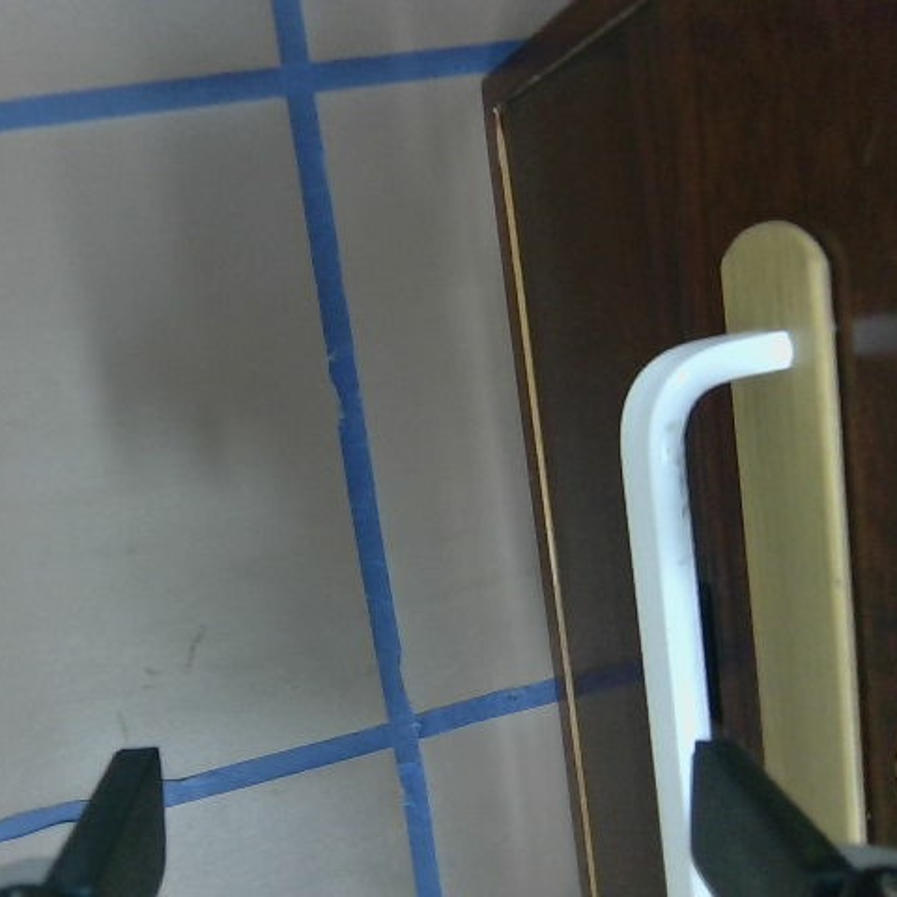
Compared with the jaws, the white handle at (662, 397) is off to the right.
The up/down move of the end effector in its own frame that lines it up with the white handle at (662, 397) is 67 millimetres up.
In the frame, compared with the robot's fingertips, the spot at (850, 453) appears higher.
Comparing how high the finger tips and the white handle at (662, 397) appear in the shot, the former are lower.
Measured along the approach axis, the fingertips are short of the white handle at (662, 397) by 16 millimetres.
